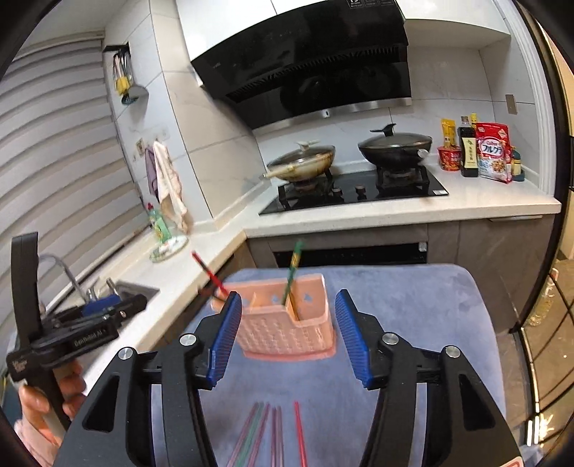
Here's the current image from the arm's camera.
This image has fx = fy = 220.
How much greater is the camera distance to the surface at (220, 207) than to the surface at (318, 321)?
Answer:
24.8 inches
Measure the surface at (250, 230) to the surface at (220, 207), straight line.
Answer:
8.5 inches
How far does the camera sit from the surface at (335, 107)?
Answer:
37.1 inches
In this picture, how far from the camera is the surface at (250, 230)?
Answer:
33.2 inches
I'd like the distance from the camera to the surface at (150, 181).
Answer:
32.8 inches
